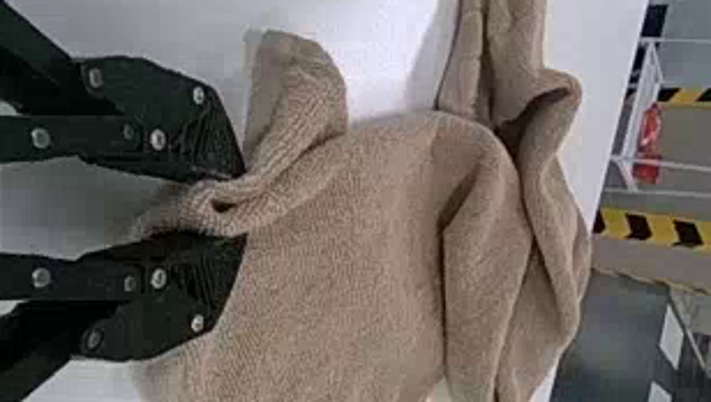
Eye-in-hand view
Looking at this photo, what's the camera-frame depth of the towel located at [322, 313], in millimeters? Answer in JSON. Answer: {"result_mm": 259}
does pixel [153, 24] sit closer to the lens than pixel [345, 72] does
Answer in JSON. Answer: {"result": true}
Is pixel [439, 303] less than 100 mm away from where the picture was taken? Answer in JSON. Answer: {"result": false}
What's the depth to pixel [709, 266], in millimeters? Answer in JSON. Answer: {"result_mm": 2005}
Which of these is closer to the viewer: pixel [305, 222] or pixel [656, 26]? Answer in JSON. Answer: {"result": "pixel [305, 222]"}
